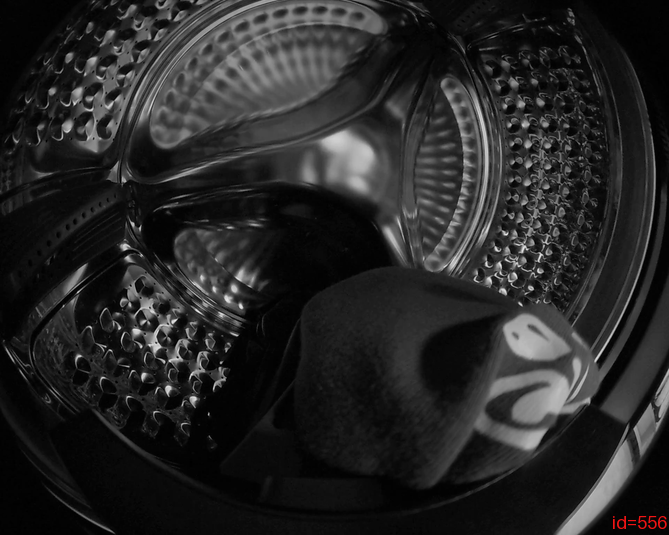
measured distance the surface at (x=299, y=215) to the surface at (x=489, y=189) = 0.28 metres.
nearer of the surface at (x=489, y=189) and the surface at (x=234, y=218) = The surface at (x=234, y=218).
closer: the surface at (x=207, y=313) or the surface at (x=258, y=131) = The surface at (x=258, y=131).
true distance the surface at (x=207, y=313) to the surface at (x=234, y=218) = 0.14 metres.
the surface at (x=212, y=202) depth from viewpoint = 0.15 metres.
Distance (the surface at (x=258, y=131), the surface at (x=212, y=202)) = 0.08 metres.
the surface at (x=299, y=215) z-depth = 0.17 metres.
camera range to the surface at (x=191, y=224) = 0.16 metres.
